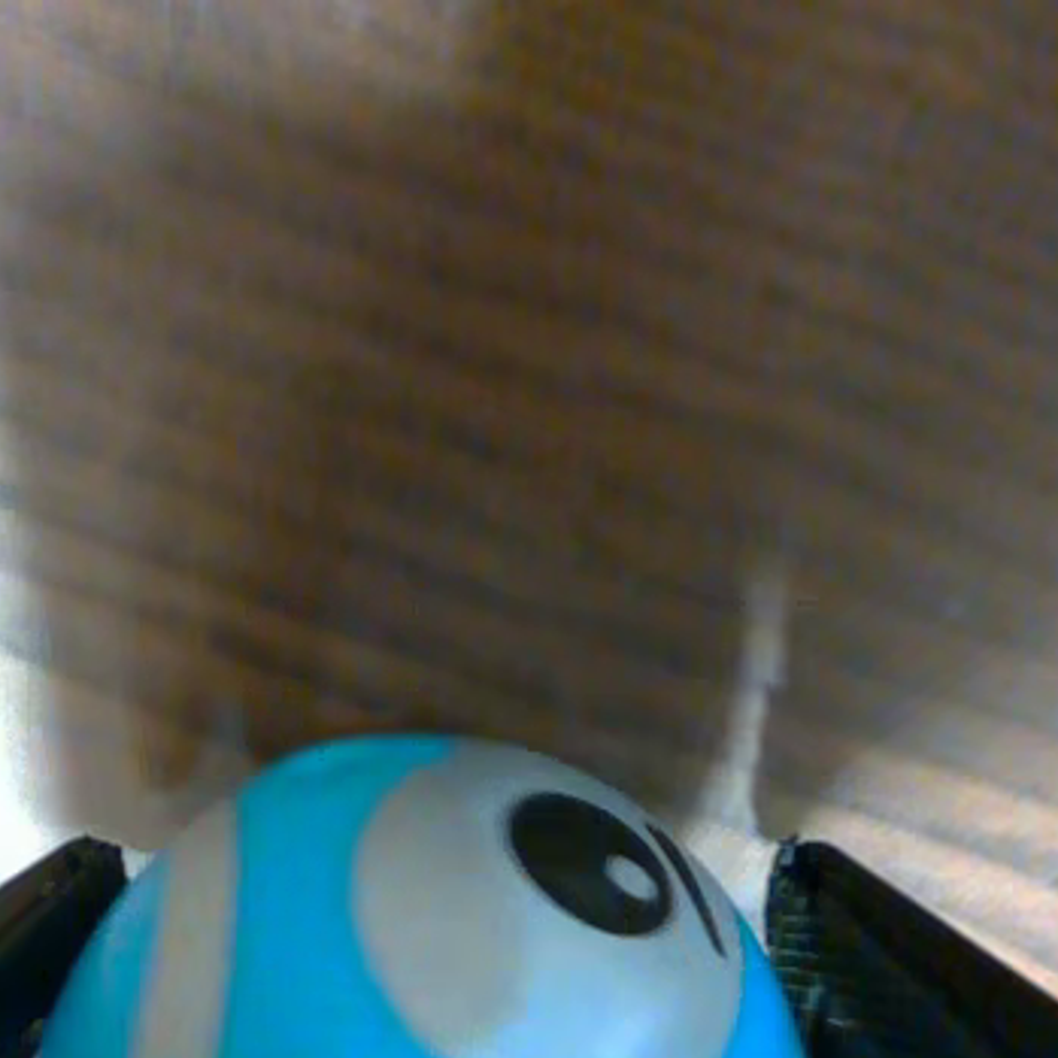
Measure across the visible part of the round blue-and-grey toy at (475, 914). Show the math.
Physical size ≈ 5.0 cm
Edges: (110, 914), (738, 914)
Size in pixels = 738 - 110 = 628 px
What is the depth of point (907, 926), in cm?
7.3
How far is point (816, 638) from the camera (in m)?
0.094
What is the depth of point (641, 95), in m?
0.076
